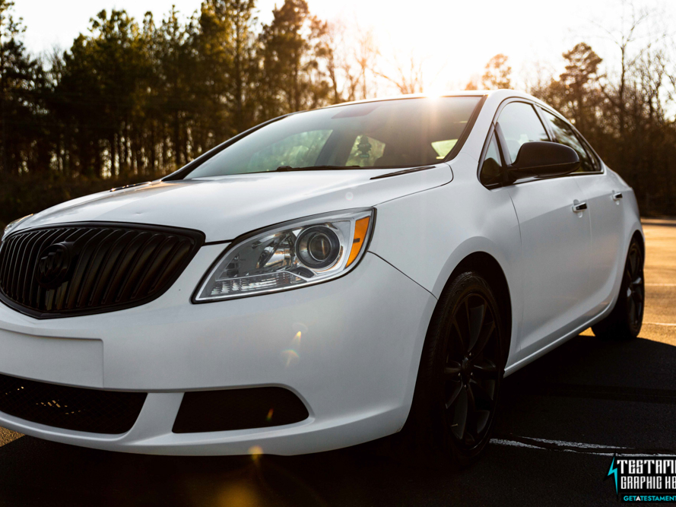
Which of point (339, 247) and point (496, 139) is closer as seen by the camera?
point (339, 247)

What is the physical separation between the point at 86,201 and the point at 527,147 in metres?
1.99

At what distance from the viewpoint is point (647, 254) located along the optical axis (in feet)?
42.5

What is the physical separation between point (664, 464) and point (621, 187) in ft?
8.56

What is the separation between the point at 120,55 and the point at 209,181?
46304 millimetres

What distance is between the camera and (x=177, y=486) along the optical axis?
250 centimetres

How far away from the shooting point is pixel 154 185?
3163mm

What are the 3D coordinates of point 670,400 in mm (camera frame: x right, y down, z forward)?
(1771, 786, 3501)

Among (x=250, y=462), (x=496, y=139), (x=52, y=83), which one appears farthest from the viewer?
(x=52, y=83)

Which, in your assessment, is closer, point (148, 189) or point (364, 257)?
point (364, 257)

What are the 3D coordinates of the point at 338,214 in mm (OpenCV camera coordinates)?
(3, -129, 2184)

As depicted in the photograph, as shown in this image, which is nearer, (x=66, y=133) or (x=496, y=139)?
(x=496, y=139)

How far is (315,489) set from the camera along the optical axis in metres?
2.44

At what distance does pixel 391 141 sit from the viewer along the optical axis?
3333 mm

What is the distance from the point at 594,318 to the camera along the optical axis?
13.3 feet

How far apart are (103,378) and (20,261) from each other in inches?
27.3

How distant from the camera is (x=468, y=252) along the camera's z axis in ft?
8.24

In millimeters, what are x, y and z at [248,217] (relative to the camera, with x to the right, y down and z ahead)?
(-296, -121, 2173)

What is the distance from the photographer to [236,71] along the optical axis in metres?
39.0

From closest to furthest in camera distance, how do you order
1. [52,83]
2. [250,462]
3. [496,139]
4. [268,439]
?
[268,439]
[250,462]
[496,139]
[52,83]

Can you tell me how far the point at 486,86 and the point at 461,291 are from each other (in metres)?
53.0

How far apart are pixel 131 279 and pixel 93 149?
1913 inches

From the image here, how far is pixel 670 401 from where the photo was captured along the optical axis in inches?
137
